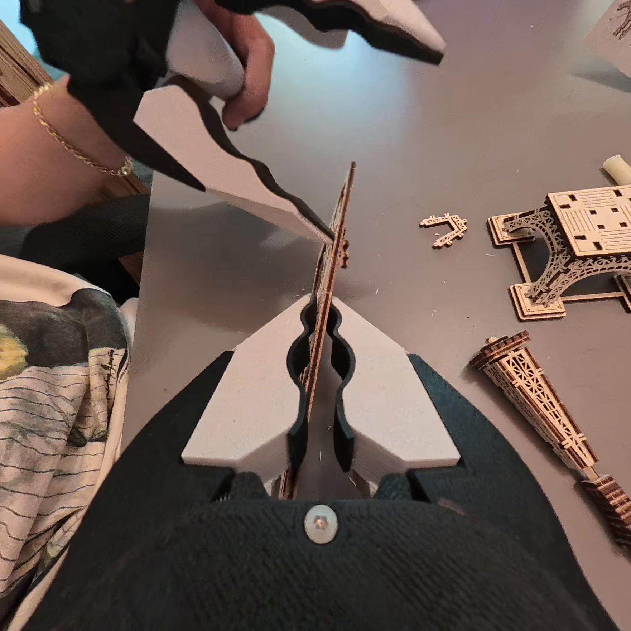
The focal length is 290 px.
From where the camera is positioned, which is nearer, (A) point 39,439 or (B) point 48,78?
(A) point 39,439

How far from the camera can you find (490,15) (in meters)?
0.34

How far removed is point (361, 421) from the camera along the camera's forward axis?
0.07m

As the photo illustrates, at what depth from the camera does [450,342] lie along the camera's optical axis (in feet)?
0.60

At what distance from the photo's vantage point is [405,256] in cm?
21.8

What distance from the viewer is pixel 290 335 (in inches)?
4.04

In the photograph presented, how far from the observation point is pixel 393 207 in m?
0.24

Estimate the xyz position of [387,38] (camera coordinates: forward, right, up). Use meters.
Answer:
(0.108, 0.027, 0.101)

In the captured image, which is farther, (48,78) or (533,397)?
(48,78)

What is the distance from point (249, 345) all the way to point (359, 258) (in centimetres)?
15.2

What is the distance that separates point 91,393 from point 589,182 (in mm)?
421

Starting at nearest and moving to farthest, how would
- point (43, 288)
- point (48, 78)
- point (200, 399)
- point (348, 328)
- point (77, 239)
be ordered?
point (200, 399) < point (348, 328) < point (43, 288) < point (77, 239) < point (48, 78)

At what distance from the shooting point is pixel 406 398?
7.7 centimetres

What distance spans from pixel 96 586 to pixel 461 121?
0.36m

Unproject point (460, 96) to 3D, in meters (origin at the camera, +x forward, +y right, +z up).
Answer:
(0.287, 0.144, 0.215)

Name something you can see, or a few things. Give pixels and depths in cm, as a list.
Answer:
- small cream cylinder [620,173]: 20.3 cm
- thin wooden parts sheet [340,217]: 14.0 cm
- grey table [461,128]: 26.7 cm
- spire [535,396]: 14.2 cm

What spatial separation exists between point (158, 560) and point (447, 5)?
57.2 centimetres

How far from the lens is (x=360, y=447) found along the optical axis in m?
0.07
